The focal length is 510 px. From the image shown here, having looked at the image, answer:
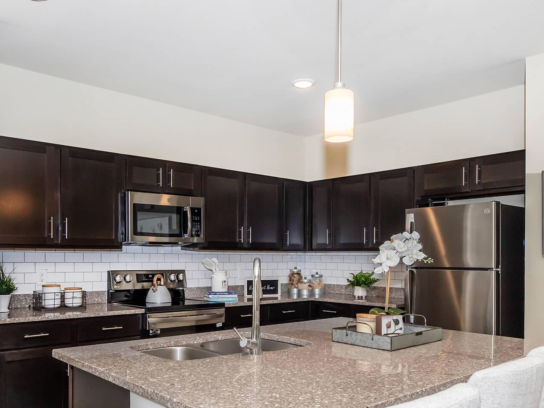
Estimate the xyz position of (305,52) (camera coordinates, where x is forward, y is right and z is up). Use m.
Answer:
(3.56, 0.21, 1.00)

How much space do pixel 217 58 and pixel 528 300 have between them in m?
2.74

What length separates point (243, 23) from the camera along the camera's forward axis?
10.2 ft

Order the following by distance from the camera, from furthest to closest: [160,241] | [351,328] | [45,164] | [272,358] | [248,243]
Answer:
[248,243] → [160,241] → [45,164] → [351,328] → [272,358]

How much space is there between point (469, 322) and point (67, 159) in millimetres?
3098

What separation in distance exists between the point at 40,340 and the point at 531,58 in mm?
3806

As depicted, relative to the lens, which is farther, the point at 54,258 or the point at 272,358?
the point at 54,258

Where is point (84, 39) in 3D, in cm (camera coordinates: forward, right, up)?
(324, -120, 104)

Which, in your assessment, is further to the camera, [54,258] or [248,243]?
[248,243]

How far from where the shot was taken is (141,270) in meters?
4.40

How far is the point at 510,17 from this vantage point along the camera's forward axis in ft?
10.4

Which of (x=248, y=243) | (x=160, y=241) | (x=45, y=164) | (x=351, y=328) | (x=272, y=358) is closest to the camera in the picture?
(x=272, y=358)

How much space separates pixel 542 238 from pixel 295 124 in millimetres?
2619

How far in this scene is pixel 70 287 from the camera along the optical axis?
12.8 feet

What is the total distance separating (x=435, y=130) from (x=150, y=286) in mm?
2953

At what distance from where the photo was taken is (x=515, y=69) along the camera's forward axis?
3985 millimetres

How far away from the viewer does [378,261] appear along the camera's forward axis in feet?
7.24

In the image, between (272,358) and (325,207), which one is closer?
(272,358)

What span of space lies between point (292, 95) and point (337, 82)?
2.29m

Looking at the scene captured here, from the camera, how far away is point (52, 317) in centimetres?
318

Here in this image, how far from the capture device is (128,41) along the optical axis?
130 inches

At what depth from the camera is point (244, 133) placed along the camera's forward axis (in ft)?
17.6

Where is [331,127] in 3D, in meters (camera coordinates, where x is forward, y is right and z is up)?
(2.07, 0.23, 0.29)
